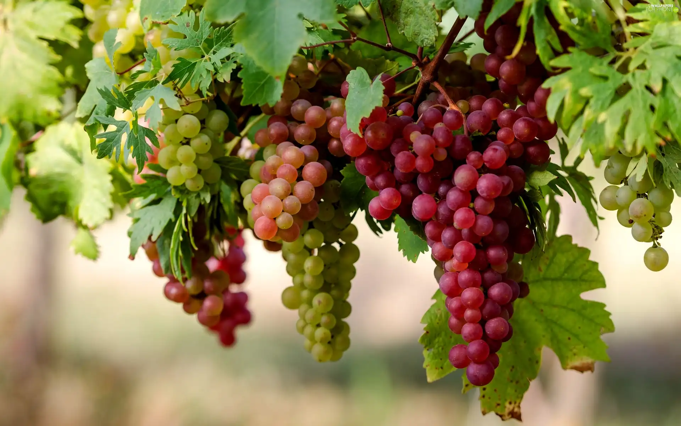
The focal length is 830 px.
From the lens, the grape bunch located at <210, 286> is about 63.1 cm away.
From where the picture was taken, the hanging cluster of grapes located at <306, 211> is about 53.2 cm away.
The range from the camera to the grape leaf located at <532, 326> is 58.2 cm.
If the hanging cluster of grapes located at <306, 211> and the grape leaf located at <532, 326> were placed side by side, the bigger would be the hanging cluster of grapes.
